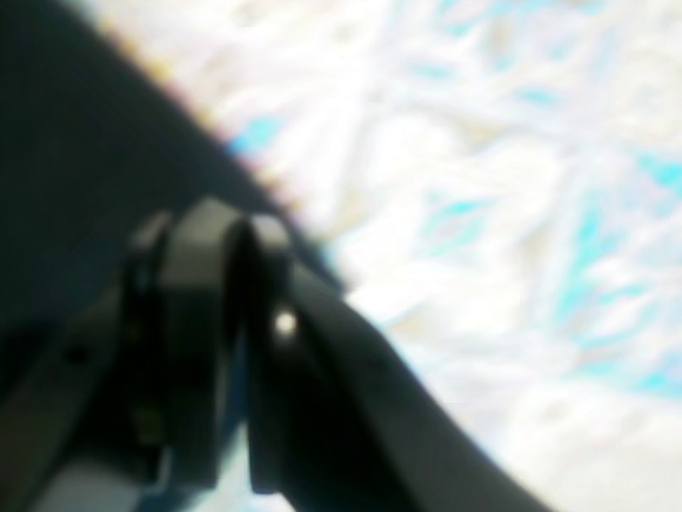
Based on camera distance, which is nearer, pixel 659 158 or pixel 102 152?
pixel 102 152

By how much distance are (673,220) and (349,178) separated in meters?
0.127

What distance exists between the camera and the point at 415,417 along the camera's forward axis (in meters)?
0.074

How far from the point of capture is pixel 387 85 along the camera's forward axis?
0.228m

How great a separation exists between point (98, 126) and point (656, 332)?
213mm

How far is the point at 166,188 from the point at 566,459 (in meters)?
0.172

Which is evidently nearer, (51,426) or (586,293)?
(51,426)

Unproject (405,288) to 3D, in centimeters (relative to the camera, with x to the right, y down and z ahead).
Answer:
(2.1, 1.2, 22.7)

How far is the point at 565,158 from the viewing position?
0.252 metres

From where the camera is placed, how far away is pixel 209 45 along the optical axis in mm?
207

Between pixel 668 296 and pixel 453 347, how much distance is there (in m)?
0.089

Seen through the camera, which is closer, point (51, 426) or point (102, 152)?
point (51, 426)

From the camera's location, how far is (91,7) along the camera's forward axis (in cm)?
19.4

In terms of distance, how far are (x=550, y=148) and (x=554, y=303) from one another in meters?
0.055

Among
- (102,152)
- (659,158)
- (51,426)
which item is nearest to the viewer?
(51,426)

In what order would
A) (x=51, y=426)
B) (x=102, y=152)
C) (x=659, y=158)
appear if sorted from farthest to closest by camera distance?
1. (x=659, y=158)
2. (x=102, y=152)
3. (x=51, y=426)

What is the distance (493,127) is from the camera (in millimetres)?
242

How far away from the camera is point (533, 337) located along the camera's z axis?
0.244m

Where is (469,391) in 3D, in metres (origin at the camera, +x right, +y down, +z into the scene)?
(0.043, 0.048, 0.233)

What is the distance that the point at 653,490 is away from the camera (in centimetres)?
25.9

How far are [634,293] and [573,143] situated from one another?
0.060 meters

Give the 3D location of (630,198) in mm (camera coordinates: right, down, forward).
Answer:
(103, -20, 261)

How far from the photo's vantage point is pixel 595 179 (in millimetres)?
256
